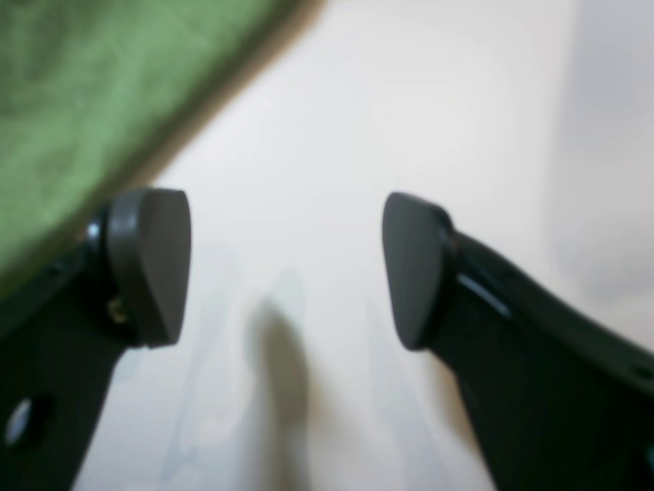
**Give me the depth of the spot at (411, 84). Tell me briefly.**
17.1 cm.

**depth from camera for the spot at (219, 90)
Tell me briefly.**
It's about 15.7 cm away.

**Tell me the distance from the viewpoint to the spot at (409, 204). Tell me briefly.**
It's 9.1 cm away.

